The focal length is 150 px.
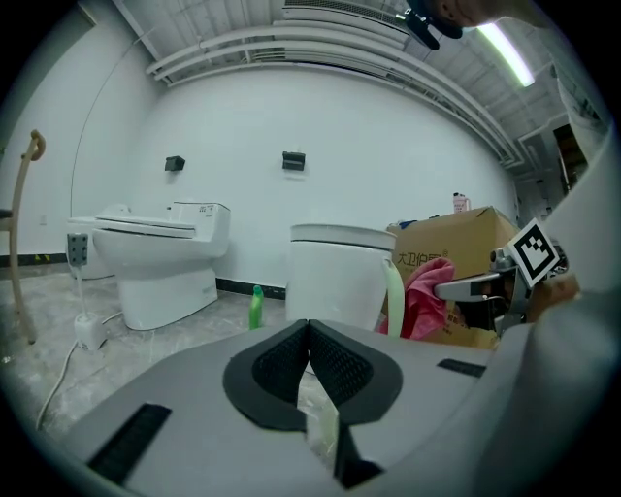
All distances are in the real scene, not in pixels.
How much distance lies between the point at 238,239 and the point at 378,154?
1.381 meters

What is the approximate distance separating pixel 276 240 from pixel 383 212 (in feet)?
2.916

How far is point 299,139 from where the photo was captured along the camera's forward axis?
1.047 meters

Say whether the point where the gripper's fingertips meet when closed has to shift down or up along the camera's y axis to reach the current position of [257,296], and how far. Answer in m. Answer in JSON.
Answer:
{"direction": "down", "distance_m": 0.137}

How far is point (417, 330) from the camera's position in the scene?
0.195m

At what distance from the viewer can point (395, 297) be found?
0.578 feet

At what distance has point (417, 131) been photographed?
1.103 metres

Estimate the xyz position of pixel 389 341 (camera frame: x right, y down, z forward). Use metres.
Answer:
(0.049, 0.055, 0.074)

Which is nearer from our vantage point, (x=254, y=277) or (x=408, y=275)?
(x=408, y=275)

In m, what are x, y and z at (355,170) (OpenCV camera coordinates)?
(0.391, -0.655, 1.079)

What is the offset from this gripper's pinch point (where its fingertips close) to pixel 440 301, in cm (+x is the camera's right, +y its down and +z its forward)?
(20.1, 2.7, 6.9)

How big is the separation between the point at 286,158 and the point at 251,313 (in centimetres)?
104.7

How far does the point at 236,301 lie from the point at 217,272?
32.0 centimetres

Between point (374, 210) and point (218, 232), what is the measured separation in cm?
111.5

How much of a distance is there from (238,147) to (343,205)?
39.99 inches

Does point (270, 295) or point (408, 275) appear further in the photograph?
point (270, 295)

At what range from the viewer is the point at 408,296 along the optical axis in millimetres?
218

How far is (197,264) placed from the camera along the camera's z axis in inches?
26.11

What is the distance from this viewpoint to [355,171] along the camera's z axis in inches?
42.49

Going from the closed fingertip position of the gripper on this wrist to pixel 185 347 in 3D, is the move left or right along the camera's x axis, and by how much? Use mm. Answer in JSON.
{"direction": "left", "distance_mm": 459}

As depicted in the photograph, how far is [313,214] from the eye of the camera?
1.075 metres

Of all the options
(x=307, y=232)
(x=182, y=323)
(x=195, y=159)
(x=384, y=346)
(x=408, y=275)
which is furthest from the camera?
(x=195, y=159)

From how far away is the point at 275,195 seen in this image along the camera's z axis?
1.055 metres

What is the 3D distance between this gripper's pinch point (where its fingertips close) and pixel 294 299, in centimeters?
29.7

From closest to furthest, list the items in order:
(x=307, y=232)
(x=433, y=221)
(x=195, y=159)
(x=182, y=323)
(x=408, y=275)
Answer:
1. (x=307, y=232)
2. (x=182, y=323)
3. (x=433, y=221)
4. (x=408, y=275)
5. (x=195, y=159)

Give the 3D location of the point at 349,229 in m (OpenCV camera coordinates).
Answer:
(0.094, -0.047, 0.319)

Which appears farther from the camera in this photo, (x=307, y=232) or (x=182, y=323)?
(x=182, y=323)
